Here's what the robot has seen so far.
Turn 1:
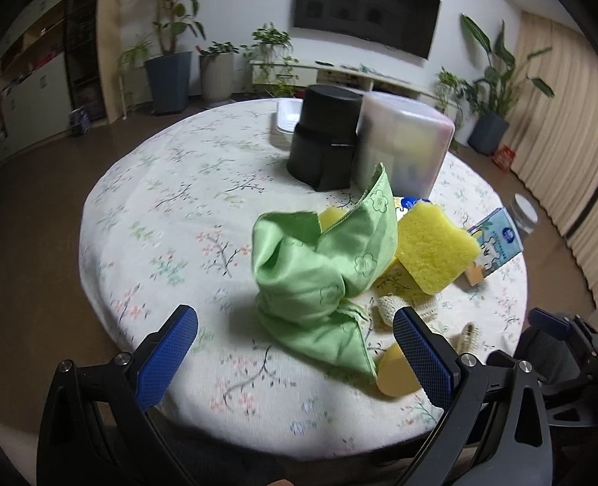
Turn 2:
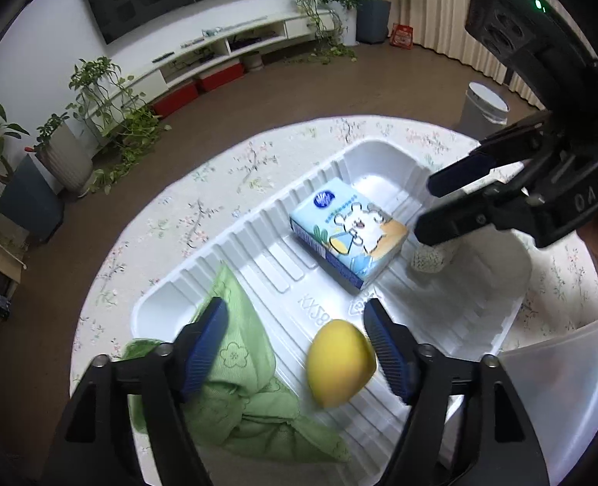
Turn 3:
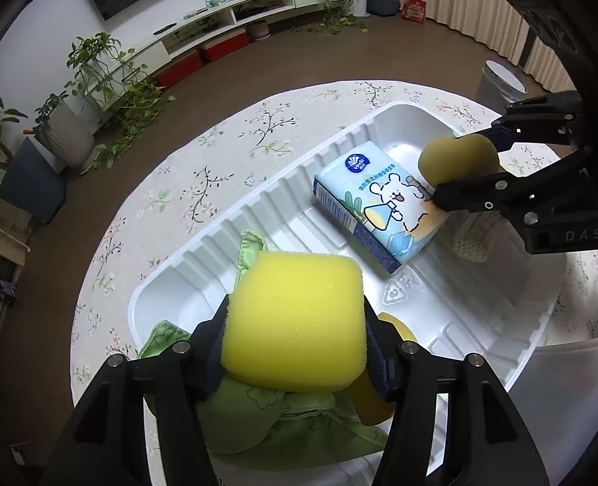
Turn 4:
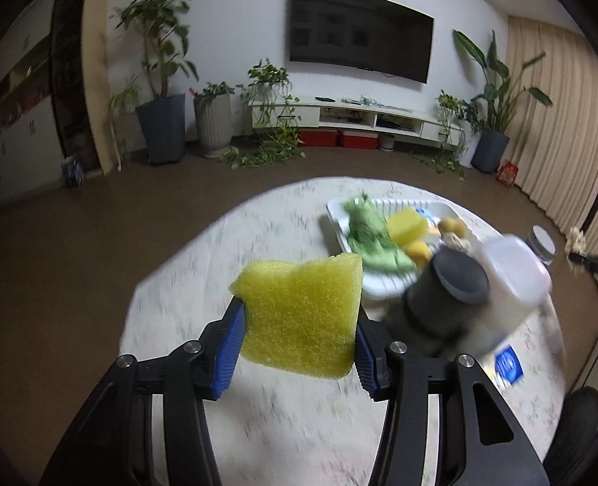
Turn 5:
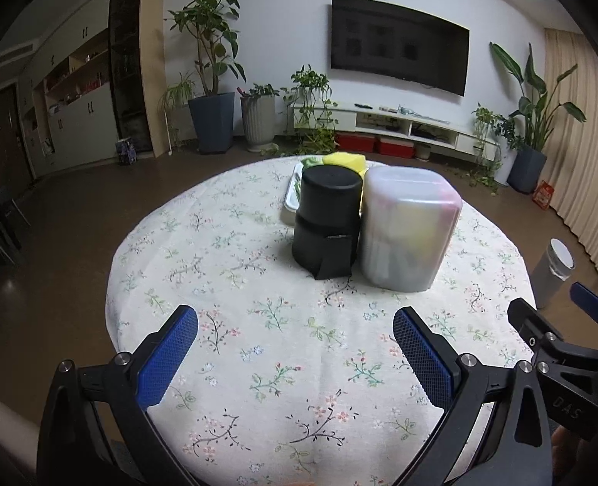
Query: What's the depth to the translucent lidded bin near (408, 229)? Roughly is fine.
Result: Roughly 221 millimetres
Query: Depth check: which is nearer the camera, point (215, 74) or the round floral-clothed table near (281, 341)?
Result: The round floral-clothed table near (281, 341)
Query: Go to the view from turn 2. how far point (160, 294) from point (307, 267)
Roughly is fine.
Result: Roughly 116 millimetres
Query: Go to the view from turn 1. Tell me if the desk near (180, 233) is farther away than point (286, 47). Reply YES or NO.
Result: NO
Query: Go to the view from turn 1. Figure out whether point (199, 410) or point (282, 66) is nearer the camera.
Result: Point (199, 410)
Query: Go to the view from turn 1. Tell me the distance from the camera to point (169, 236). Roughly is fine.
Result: Roughly 188 millimetres
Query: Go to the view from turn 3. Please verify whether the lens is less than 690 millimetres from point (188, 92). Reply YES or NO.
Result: NO
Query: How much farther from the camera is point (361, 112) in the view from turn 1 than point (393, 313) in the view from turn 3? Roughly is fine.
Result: 83 millimetres
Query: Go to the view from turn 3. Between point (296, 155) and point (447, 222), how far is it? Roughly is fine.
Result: Roughly 129 millimetres
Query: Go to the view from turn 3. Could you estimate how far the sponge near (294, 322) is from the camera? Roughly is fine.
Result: Roughly 90 millimetres
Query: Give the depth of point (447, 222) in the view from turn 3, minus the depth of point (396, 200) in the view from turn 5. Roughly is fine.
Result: -62 millimetres
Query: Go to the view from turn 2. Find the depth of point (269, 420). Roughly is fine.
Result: Roughly 105 millimetres
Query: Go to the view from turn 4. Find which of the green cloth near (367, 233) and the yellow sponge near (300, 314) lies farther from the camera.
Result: The green cloth
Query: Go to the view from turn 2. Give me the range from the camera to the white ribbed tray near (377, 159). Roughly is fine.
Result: Roughly 209 millimetres
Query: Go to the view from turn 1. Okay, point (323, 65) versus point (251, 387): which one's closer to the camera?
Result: Point (251, 387)
